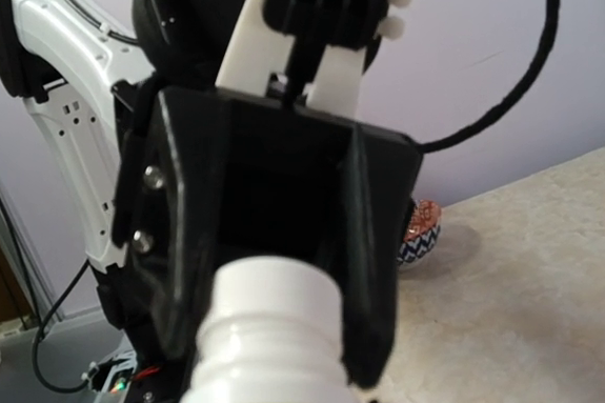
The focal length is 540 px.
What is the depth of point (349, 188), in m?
0.15
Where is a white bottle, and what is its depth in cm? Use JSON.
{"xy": [269, 335], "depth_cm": 8.8}
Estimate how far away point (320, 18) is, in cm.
16.0
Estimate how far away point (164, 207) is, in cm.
15.7
